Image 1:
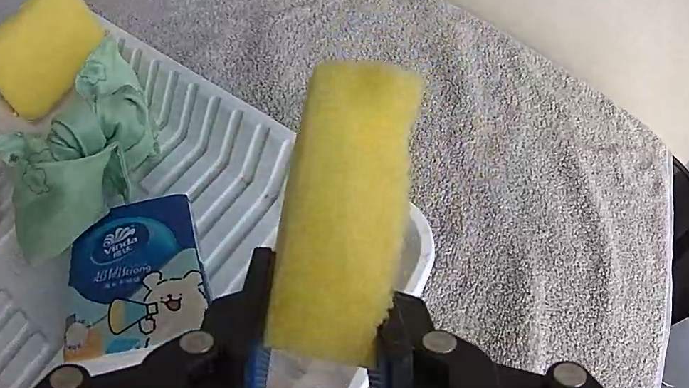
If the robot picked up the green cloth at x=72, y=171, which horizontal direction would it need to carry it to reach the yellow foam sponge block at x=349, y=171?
right

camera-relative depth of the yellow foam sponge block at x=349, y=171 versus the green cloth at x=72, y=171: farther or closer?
closer

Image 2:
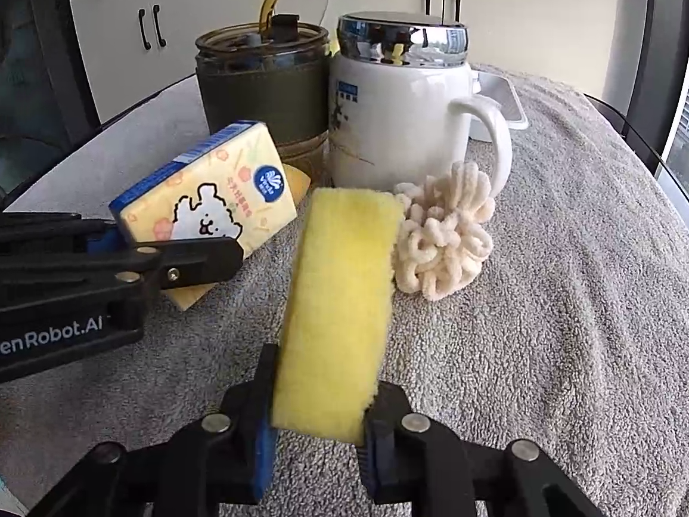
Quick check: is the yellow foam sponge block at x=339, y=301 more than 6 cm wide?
No

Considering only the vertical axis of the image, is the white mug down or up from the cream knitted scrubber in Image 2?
up

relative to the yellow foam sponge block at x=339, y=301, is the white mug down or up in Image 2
up

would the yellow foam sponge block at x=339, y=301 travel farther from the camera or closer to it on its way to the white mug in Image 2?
farther

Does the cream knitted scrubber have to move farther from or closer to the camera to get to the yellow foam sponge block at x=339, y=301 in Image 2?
closer

